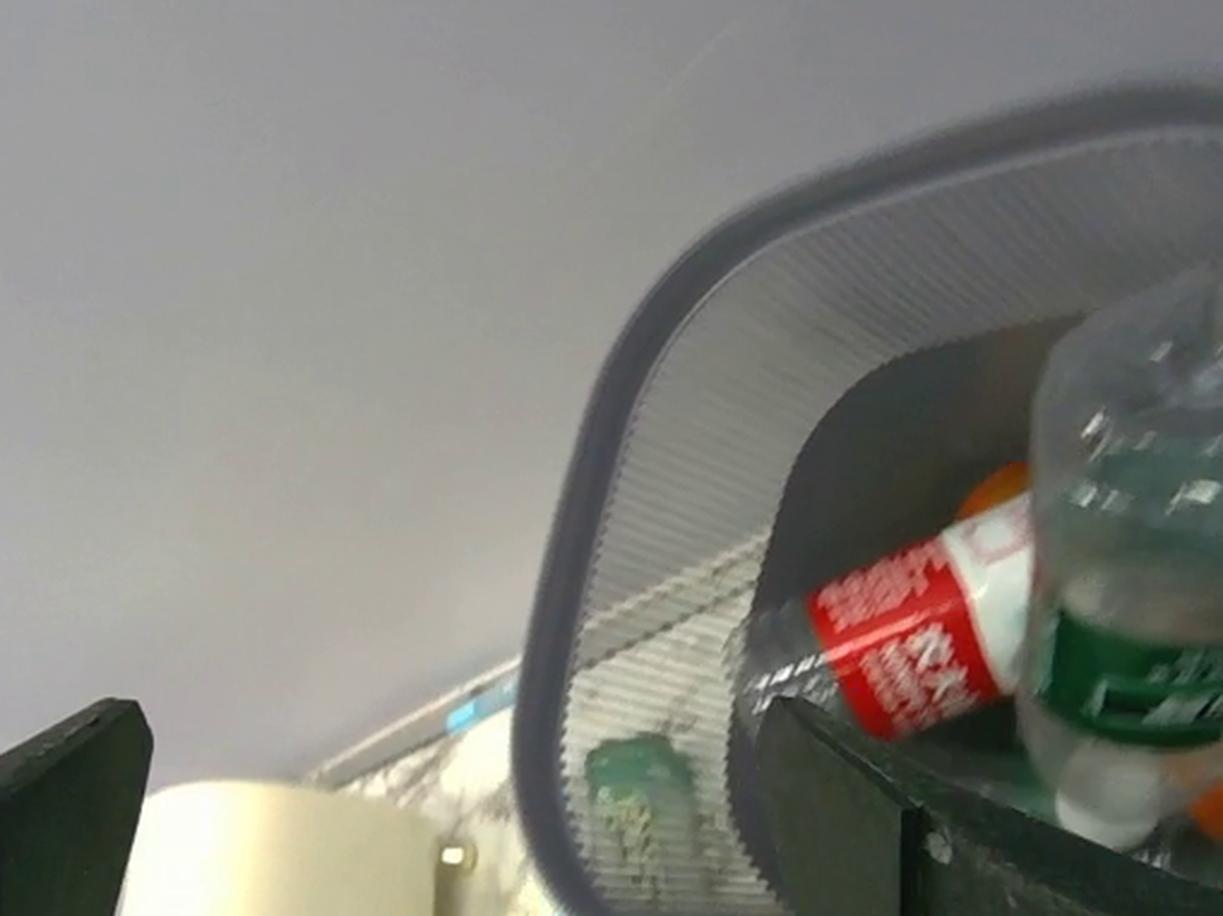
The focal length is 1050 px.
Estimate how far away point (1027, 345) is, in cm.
36.9
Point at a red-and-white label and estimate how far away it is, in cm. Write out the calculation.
Location: (923, 614)
Edges: (913, 547), (980, 704)
Size in pixels = sqrt((980 - 913)^2 + (704 - 547)^2) = 171 px
Physical size: about 5.9 cm
Distance from the camera = focal length * physical size / size in pixels = 1050 * 5.9 / 171 = 36.2 cm
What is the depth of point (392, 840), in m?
0.797
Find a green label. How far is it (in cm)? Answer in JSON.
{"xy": [1156, 696], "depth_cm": 25.6}
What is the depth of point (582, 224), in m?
0.457
